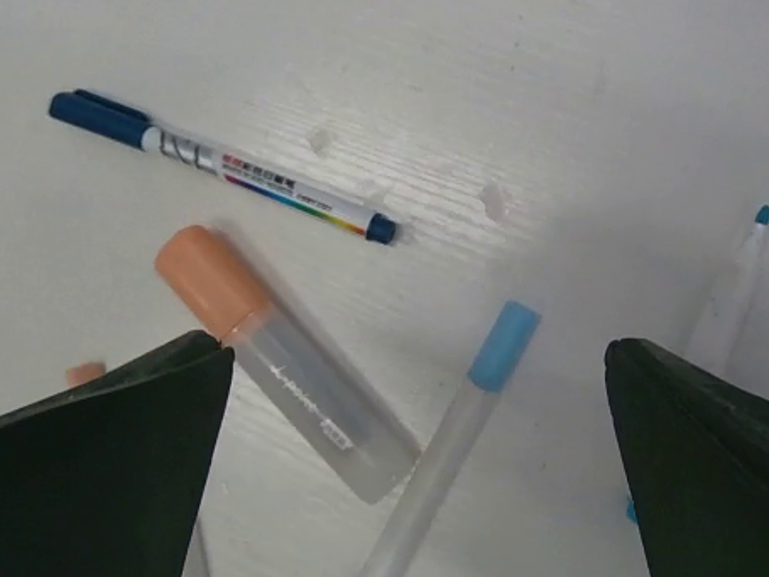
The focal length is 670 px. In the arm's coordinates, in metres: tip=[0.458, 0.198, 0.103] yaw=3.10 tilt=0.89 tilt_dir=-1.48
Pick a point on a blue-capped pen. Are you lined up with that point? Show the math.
Blue-capped pen: pixel (80, 109)
Spot straight below the gripper: (461, 320)
Gap right in the image: about -0.143 m
Gap up in the image: about 0.078 m
Image right, in the arm's axes = (cos(yaw), sin(yaw)) = (cos(3.10), sin(3.10)) = (-0.999, 0.042)
Image up, in the arm's axes = (-sin(yaw), cos(yaw)) = (-0.042, -0.999)
Move = gap right * image right + gap up * image up = -0.143 * (-0.999, 0.042) + 0.078 * (-0.042, -0.999) = (0.140, -0.084) m
New position = tip + move = (0.458, 0.198) + (0.140, -0.084) = (0.598, 0.114) m
Distance to move = sqrt(0.140^2 + (-0.084)^2) = 0.163 m
Lined up (within 0.02 m)? 0.163 >= 0.02, so no
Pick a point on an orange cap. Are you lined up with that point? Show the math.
Orange cap: pixel (200, 266)
Spot straight below the gripper: (461, 320)
Gap right in the image: about -0.091 m
Gap up in the image: about 0.018 m
Image right, in the arm's axes = (cos(yaw), sin(yaw)) = (cos(3.10), sin(3.10)) = (-0.999, 0.042)
Image up, in the arm's axes = (-sin(yaw), cos(yaw)) = (-0.042, -0.999)
Move = gap right * image right + gap up * image up = -0.091 * (-0.999, 0.042) + 0.018 * (-0.042, -0.999) = (0.090, -0.022) m
New position = tip + move = (0.458, 0.198) + (0.090, -0.022) = (0.548, 0.176) m
Distance to move = sqrt(0.090^2 + (-0.022)^2) = 0.093 m
Lined up (within 0.02 m)? 0.093 >= 0.02, so no
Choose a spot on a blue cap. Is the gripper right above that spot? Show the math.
Blue cap: pixel (501, 354)
Spot straight below the gripper: (461, 320)
Gap right in the image: about 0.014 m
Gap up in the image: about -0.011 m
Image right, in the arm's axes = (cos(yaw), sin(yaw)) = (cos(3.10), sin(3.10)) = (-0.999, 0.042)
Image up, in the arm's axes = (-sin(yaw), cos(yaw)) = (-0.042, -0.999)
Move = gap right * image right + gap up * image up = 0.014 * (-0.999, 0.042) + (-0.011) * (-0.042, -0.999) = (-0.014, 0.012) m
New position = tip + move = (0.458, 0.198) + (-0.014, 0.012) = (0.444, 0.210) m
Distance to move = sqrt((-0.014)^2 + 0.012^2) = 0.018 m
Lined up (within 0.02 m)? 0.018 < 0.02, so yes
